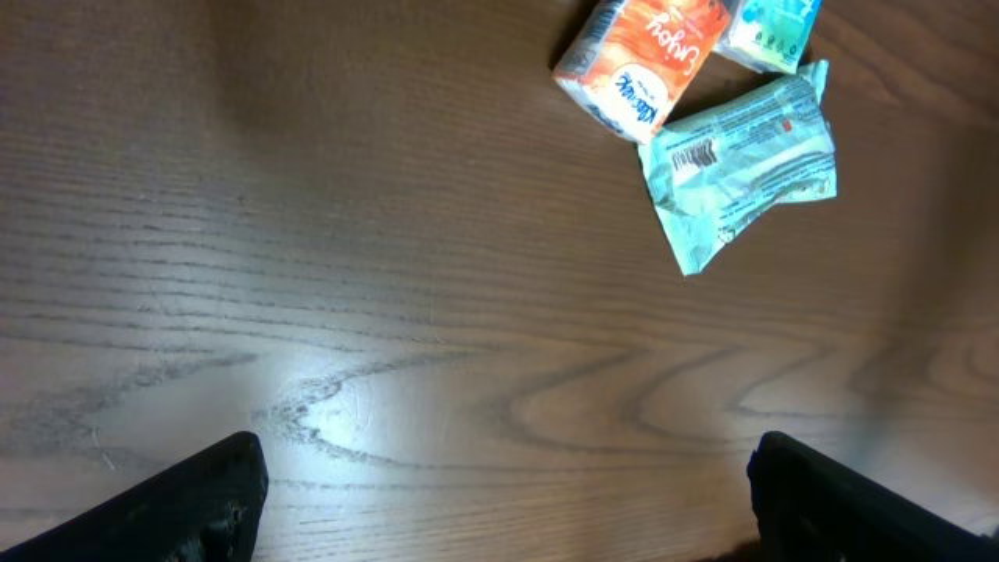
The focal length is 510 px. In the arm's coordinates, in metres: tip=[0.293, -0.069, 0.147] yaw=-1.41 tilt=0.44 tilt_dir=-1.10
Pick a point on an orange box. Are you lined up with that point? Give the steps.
Orange box: pixel (636, 55)
Going straight down, the gripper lands at: (361, 253)
Error right in the picture ≈ 0.117 m
Error up in the picture ≈ 0.085 m
Picture right, in the arm's axes = (cos(yaw), sin(yaw)) = (cos(-1.41), sin(-1.41)) = (0.160, -0.987)
Picture up, in the arm's axes = (-sin(yaw), cos(yaw)) = (0.987, 0.160)
Move = error right · picture right + error up · picture up = 0.117 · (0.160, -0.987) + 0.085 · (0.987, 0.160) = (0.103, -0.102) m
Goal = tip + move = (0.293, -0.069) + (0.103, -0.102) = (0.396, -0.171) m
Length of the move = √(0.103² + (-0.102)²) = 0.145 m
Lined up (within 0.02 m)? 0.145 ≥ 0.02, so no
